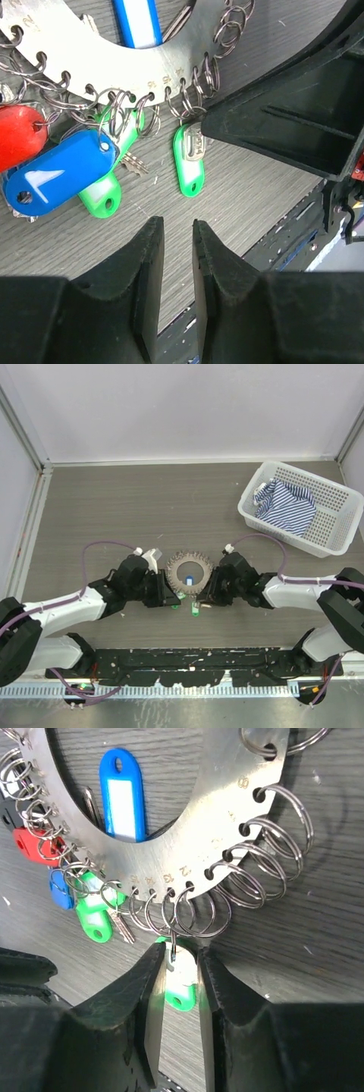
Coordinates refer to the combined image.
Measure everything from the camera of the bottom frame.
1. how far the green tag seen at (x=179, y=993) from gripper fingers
about 3.2 centimetres
